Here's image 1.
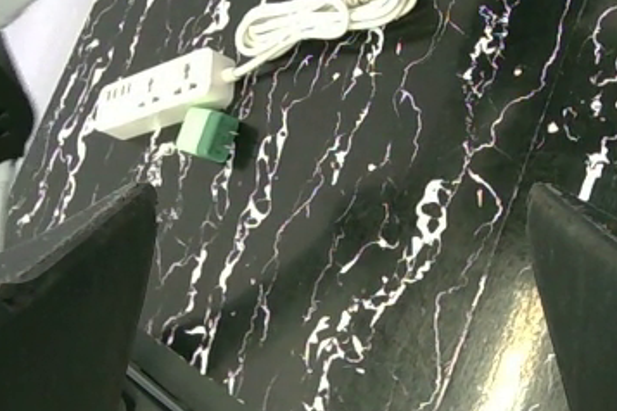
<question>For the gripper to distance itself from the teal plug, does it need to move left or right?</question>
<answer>right</answer>
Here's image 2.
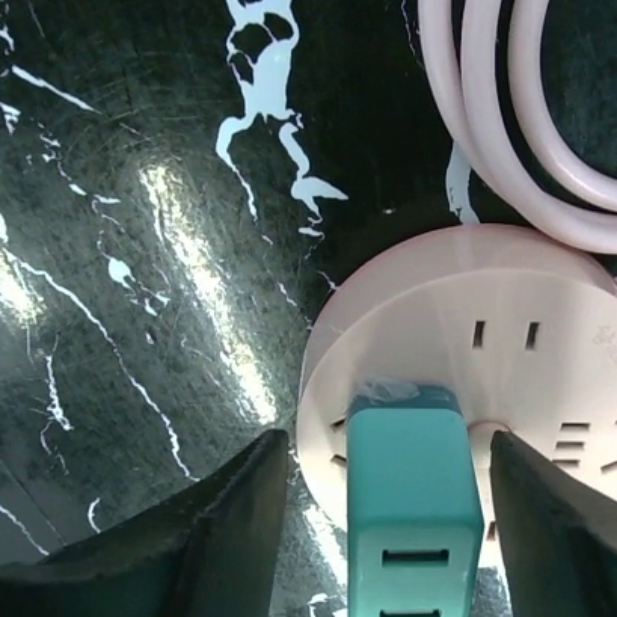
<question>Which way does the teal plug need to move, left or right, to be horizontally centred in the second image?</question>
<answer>left</answer>
